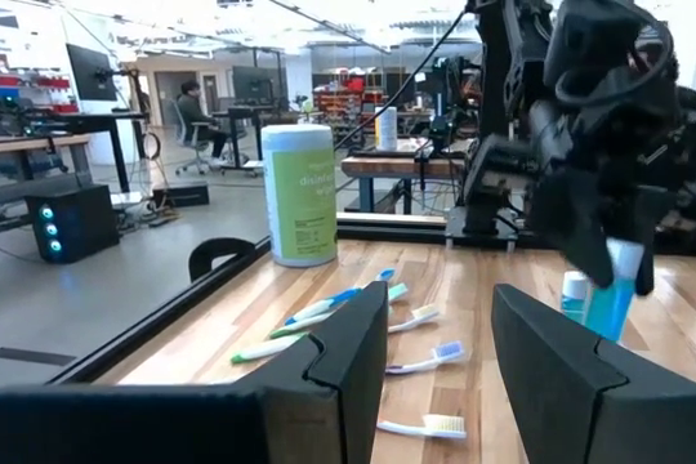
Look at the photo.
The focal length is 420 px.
If this photo were printed across a two-page spread, which page would the white-capped blue bottle seen at [607, 311] be on, left or right?
right
Which direction would be a mistaken instruction for sliding from the white-capped blue bottle seen at [607, 311] over to the toothbrush seen at [441, 425] in this image, left or right?
right
